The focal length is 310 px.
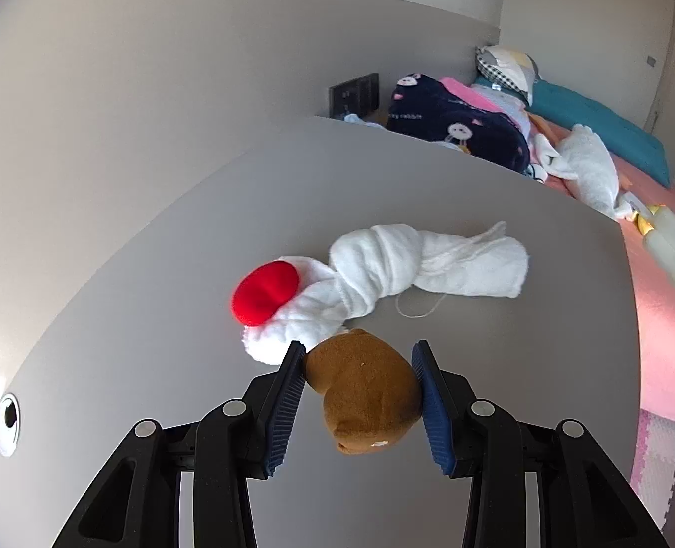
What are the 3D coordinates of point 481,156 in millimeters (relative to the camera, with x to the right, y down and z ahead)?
(256, -215, 481)

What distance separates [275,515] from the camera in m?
0.123

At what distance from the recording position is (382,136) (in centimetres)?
39.7

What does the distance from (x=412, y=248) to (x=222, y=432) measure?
0.149 m

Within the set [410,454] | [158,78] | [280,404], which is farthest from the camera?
[158,78]

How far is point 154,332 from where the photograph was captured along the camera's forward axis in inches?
7.88

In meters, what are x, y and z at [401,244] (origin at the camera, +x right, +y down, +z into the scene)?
(0.038, -0.018, 0.181)

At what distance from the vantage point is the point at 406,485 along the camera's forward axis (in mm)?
133

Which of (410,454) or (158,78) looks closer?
(410,454)

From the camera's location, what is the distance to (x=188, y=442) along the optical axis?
6.7 cm

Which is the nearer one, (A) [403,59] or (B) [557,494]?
(B) [557,494]

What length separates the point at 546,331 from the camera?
0.623 ft

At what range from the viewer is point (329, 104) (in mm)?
476

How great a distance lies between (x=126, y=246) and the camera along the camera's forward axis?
0.871 feet

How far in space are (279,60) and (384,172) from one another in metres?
0.221

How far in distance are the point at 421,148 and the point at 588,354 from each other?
1.041 ft

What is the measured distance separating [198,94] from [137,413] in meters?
0.309

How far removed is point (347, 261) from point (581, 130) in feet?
4.232

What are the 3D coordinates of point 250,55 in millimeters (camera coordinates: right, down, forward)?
(-112, -268, 297)

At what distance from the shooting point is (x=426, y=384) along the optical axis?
0.090 meters

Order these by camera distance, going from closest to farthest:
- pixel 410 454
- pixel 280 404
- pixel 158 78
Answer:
pixel 280 404 → pixel 410 454 → pixel 158 78

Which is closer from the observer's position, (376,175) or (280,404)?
(280,404)

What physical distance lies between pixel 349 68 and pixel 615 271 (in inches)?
20.69
